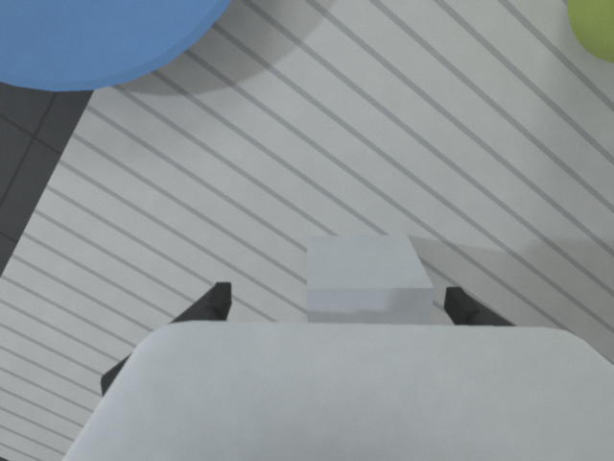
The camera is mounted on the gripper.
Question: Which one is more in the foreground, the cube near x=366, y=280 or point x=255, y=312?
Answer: Looks like the cube near x=366, y=280.

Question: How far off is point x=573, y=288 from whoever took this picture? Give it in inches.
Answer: Somewhere near 7.7 in.

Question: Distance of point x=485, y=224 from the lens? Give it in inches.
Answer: Point x=485, y=224 sits about 7.1 in away.

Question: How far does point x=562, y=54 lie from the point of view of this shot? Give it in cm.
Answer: Roughly 15.4 cm from the viewpoint.

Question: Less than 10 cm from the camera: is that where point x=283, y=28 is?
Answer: No.

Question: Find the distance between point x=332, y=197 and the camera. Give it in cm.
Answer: About 17.6 cm.

